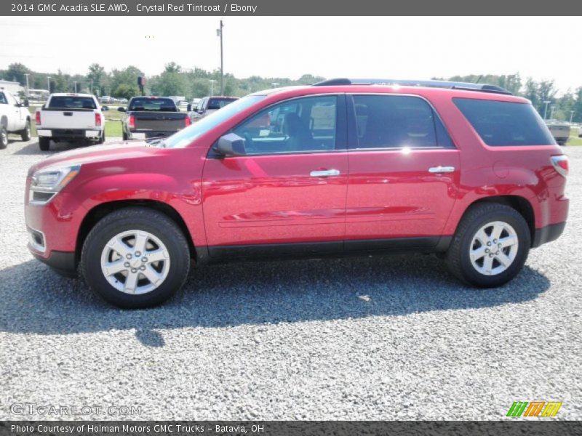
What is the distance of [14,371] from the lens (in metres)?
2.86

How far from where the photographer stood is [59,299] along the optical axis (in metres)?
3.95

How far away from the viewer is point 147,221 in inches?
147

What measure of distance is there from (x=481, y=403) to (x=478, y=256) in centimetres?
197

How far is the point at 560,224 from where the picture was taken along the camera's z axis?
4691 mm

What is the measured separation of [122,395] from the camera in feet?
8.73

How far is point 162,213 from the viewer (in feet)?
12.7

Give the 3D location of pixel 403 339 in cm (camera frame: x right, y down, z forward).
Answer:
(81, 88, 339)

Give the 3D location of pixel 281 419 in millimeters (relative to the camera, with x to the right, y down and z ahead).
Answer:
(-48, 1062, 2484)

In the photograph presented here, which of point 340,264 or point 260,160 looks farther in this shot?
point 340,264

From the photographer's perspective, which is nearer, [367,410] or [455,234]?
[367,410]

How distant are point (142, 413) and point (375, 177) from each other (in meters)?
2.58

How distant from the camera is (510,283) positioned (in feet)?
15.1

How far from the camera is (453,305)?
404cm

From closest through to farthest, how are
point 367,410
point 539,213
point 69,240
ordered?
point 367,410 → point 69,240 → point 539,213

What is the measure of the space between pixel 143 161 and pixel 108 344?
1425 mm

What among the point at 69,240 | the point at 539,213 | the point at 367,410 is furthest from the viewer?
the point at 539,213

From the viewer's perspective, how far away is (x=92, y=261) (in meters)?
3.70

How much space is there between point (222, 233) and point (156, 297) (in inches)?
29.2

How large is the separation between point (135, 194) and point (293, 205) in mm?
1268

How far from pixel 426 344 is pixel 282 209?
154cm

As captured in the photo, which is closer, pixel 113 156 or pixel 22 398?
pixel 22 398

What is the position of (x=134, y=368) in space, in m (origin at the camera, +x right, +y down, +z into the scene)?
(-0.97, 0.94, 2.95)
